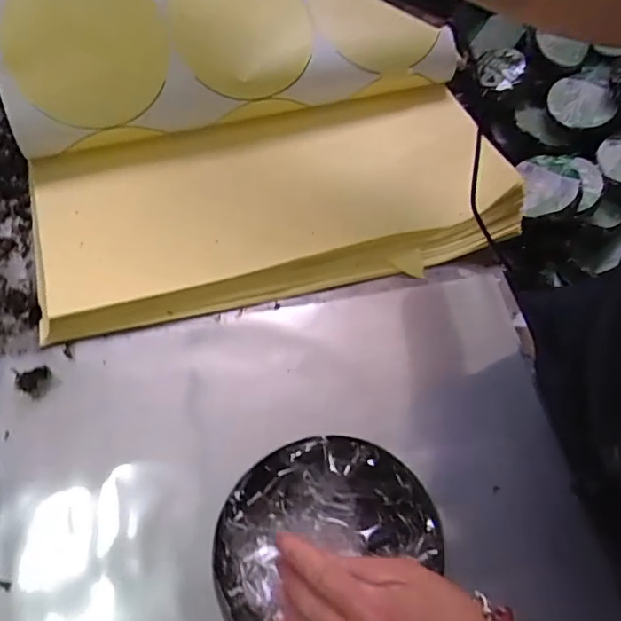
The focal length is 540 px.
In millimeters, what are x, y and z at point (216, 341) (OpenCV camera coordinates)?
(-89, 29, 512)

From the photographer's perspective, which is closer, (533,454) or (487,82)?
(533,454)

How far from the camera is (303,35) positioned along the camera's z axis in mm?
662

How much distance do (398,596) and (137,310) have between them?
1.076ft

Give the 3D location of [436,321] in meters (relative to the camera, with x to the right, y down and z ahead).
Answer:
(0.131, 0.011, 0.558)

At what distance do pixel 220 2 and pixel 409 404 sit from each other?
19.98 inches

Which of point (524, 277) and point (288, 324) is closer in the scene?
point (288, 324)

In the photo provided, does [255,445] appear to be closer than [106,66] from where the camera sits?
Yes

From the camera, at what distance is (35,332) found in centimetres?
50.5

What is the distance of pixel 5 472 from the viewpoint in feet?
1.472

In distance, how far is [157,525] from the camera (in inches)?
17.04

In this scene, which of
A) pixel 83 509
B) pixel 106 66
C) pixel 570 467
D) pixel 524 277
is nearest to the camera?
pixel 83 509

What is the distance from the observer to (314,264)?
1.799 ft

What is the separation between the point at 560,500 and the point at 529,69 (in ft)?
4.581

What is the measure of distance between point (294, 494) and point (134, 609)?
148 millimetres

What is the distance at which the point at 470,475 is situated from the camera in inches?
19.09

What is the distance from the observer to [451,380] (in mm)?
531

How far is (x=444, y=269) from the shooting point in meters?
0.581

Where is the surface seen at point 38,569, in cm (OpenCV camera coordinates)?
(-20.8, 19.9, 41.4)

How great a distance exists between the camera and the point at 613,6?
39.4cm

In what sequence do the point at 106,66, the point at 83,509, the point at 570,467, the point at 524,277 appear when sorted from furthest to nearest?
the point at 524,277 → the point at 106,66 → the point at 570,467 → the point at 83,509

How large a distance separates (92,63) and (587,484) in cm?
64.2

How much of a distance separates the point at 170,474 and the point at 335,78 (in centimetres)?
47.5
